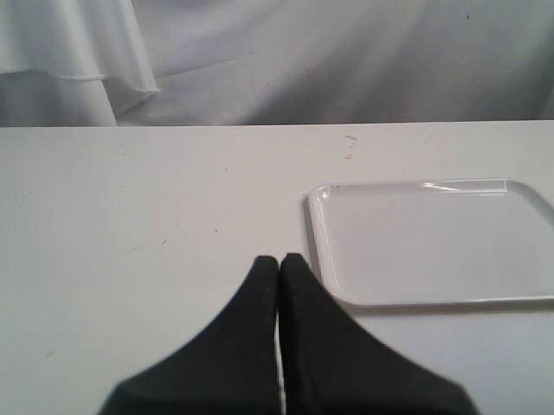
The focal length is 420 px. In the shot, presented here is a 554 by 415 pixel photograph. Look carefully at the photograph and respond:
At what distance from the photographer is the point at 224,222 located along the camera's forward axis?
47.1cm

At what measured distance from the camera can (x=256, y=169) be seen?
0.573 meters

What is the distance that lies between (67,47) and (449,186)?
25.01 inches

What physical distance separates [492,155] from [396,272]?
0.302m

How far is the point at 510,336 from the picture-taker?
13.04 inches

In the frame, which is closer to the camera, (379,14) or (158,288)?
(158,288)

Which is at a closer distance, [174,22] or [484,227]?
[484,227]

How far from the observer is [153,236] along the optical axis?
1.486 ft

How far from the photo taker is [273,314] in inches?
3.35

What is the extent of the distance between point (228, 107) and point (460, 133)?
42.2 cm

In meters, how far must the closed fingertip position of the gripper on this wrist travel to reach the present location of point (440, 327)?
0.267

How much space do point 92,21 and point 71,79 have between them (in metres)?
0.106

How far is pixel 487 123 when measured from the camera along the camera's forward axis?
0.690 meters

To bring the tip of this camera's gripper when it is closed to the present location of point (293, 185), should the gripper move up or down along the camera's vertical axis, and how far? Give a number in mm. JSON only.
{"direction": "up", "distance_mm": 36}

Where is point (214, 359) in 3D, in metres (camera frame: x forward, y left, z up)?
(0.066, 0.009, -0.026)

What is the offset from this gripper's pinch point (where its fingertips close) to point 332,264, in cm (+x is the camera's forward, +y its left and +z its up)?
(28.3, -5.3, -4.1)

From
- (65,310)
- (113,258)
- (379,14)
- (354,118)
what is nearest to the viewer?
(65,310)

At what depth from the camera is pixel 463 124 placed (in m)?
0.689

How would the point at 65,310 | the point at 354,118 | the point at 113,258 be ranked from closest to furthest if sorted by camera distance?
the point at 65,310
the point at 113,258
the point at 354,118

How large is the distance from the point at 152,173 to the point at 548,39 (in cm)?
72.3

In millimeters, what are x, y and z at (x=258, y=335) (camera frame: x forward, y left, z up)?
(75, 3, -26)

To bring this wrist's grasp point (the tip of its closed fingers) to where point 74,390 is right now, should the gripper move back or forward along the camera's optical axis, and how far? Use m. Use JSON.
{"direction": "forward", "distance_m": 0.185}

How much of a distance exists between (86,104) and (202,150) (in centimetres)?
28.6

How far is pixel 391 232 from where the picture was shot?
44.7 centimetres

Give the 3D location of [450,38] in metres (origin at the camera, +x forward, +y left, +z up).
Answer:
(0.770, -0.314, 0.269)

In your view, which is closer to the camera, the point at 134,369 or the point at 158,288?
the point at 134,369

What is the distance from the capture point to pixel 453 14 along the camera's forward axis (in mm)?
751
